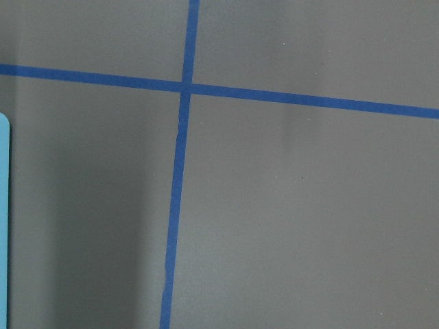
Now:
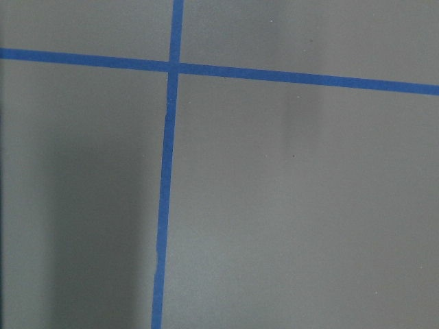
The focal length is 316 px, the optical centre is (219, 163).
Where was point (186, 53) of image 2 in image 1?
[198, 74]
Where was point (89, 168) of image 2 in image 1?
[100, 186]
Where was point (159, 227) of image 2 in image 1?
[168, 244]
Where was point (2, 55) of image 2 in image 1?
[15, 72]
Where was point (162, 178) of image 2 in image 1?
[172, 196]
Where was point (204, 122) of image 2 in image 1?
[214, 142]
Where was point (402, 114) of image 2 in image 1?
[409, 138]
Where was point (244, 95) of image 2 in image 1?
[255, 116]
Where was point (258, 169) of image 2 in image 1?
[267, 189]
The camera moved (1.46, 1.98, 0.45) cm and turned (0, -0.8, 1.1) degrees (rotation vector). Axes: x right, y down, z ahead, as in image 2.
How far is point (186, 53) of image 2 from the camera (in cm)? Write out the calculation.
Match in image 1: (198, 74)
Lens distortion: small
Without the rotation = (198, 74) rotated by (0, 0.8, -1.1) degrees = (201, 74)
Shift in y = 74 - 53 = 21 px
Pixels from centre = 74 - 163 = -89 px
Depth = (focal length × move down - pixels from centre × move ahead) / shift = (316 × 1.98 - (-89) × 0.45) / 21 = (625.68 - (-40.05)) / 21 = 665.73 / 21 = 31.7 cm
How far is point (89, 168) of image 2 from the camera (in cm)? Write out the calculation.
Match in image 1: (100, 186)
Lens distortion: small
Without the rotation = (100, 186) rotated by (0, 0.8, -1.1) degrees = (105, 188)
Shift in y = 188 - 168 = 20 px
Pixels from centre = 188 - 163 = 25 px
Depth = (focal length × move down - pixels from centre × move ahead) / shift = (316 × 1.98 - 25 × 0.45) / 20 = (625.68 - 11.25) / 20 = 614.43 / 20 = 30.7 cm
